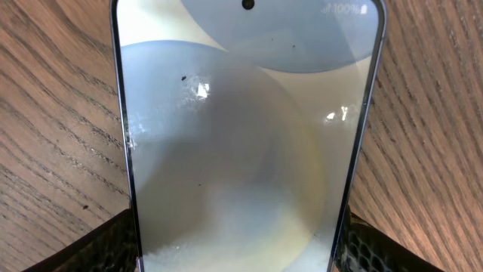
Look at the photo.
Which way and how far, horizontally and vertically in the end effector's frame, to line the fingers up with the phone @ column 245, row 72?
right: 2 mm, up: 57 mm
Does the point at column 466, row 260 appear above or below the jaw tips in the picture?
below
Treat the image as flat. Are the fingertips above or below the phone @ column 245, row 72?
below
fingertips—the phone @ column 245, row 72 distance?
57 mm
